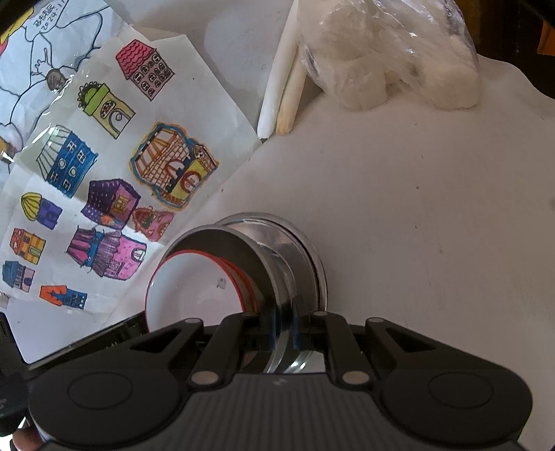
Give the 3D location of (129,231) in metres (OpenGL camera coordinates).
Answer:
(-0.189, 0.011, -0.282)

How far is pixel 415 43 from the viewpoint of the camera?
0.523 feet

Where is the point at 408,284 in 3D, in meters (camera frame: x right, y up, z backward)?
(0.107, -0.037, -0.196)

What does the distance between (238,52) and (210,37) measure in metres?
0.038

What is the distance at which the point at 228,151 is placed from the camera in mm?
295

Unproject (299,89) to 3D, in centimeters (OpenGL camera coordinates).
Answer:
(2.2, 18.1, -26.9)

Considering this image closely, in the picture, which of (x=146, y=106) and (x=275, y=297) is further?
(x=146, y=106)

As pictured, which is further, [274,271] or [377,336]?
[274,271]

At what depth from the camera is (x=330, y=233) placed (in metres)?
0.241

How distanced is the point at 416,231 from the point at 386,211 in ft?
0.111

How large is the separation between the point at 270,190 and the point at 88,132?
0.209m

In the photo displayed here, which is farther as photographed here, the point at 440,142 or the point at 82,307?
the point at 82,307

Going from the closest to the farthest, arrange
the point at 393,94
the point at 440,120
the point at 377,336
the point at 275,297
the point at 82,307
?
the point at 377,336
the point at 275,297
the point at 440,120
the point at 393,94
the point at 82,307

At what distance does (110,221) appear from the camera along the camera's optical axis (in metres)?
0.253

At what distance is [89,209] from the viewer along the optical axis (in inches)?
8.85

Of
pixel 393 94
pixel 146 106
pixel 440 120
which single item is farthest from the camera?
pixel 393 94

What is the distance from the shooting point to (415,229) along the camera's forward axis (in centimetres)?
20.7

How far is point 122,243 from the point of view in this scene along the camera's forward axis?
0.937ft

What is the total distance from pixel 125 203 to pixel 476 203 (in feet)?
1.209

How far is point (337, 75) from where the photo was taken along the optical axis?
226mm

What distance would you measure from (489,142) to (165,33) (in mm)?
342

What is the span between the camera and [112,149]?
0.683 ft

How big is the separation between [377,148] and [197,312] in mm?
232
